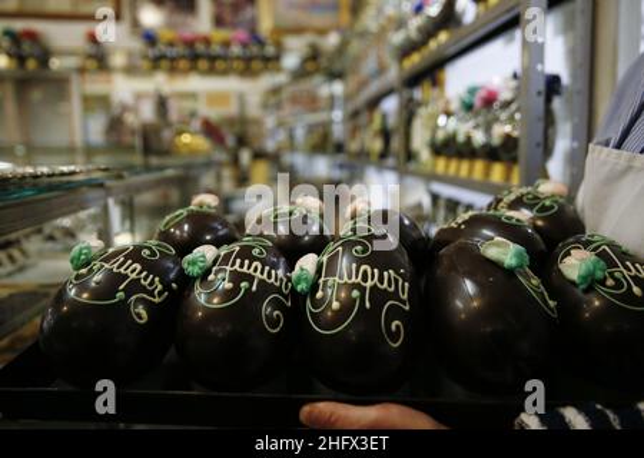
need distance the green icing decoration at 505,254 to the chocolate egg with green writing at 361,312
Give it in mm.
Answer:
156 millimetres.
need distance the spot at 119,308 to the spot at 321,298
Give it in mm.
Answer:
207 millimetres.
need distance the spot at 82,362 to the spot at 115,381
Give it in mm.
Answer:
39 millimetres.
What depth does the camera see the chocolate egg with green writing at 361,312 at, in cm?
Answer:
83.1 centimetres.
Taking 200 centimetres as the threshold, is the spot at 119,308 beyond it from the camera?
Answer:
Nope.
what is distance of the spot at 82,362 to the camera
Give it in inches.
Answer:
33.7 inches.
